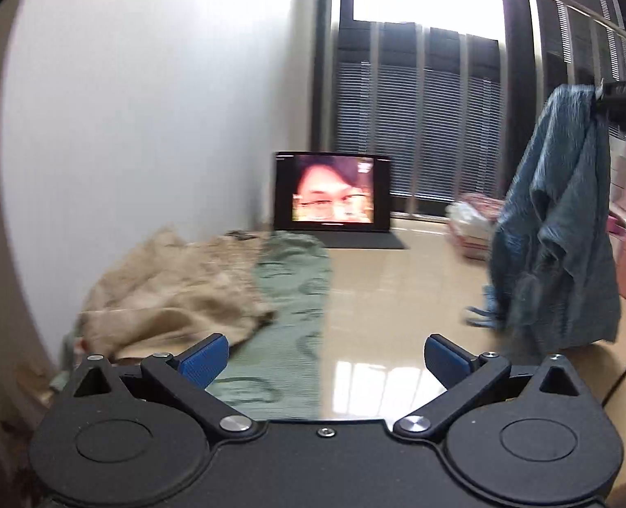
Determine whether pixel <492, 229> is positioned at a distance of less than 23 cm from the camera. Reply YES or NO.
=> NO
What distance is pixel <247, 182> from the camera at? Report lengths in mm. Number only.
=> 667
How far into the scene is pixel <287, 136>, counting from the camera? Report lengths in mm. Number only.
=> 877
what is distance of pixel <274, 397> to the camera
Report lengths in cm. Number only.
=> 23.6
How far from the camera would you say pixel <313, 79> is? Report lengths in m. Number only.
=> 0.849
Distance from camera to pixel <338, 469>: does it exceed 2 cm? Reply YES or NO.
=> YES
